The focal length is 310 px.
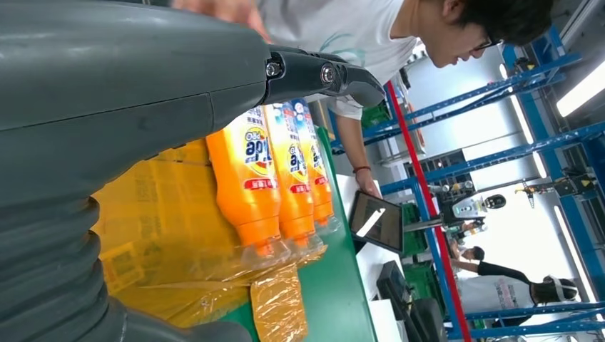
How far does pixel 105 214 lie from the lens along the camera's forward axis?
258 mm

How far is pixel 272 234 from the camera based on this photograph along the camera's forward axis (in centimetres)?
36.4
